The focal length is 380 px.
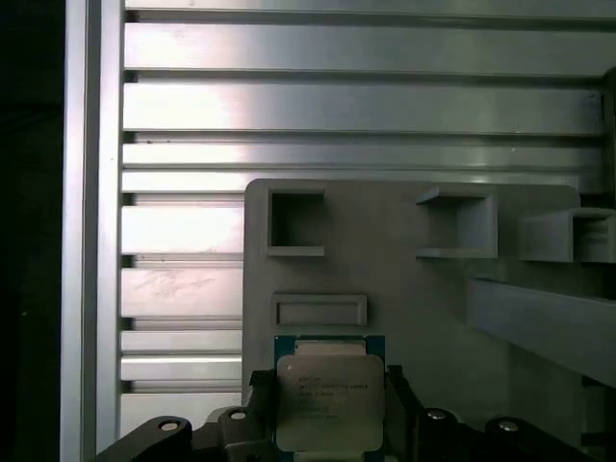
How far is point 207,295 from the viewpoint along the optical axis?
0.244 meters

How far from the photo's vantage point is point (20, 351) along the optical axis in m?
1.054

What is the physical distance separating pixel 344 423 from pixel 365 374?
2.1 cm

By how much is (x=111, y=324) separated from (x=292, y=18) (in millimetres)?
231

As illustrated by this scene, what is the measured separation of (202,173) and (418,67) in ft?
0.519

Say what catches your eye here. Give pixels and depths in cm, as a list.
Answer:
- cpu (329, 405): 14.9 cm

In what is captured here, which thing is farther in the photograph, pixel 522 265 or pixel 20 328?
pixel 20 328

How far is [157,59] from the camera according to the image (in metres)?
0.247

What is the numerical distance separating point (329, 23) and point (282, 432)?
24.2cm

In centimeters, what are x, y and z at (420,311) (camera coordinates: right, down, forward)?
(7.2, 4.8, 24.1)

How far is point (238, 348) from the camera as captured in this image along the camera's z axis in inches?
9.59

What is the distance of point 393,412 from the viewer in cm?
13.2

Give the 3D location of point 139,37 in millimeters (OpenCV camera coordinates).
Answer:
(-109, -129, 247)

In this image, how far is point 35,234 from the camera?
1060mm

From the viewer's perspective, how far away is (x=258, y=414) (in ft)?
0.377

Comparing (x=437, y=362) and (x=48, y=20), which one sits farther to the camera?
(x=48, y=20)

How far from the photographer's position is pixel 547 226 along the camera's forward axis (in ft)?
0.725
